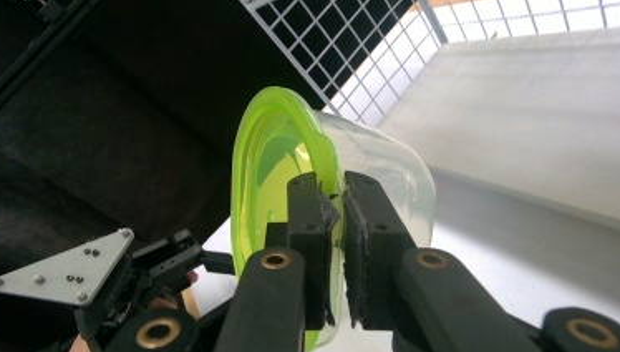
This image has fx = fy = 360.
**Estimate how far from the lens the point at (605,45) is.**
About 27.0 cm from the camera.

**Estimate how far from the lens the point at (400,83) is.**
About 43.3 cm from the camera.

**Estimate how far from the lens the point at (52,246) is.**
About 101.8 cm from the camera.

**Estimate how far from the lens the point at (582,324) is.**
About 5.7 cm from the camera.

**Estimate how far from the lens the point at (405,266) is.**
About 7.0 cm from the camera.

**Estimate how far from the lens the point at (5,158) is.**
About 93.0 cm from the camera.

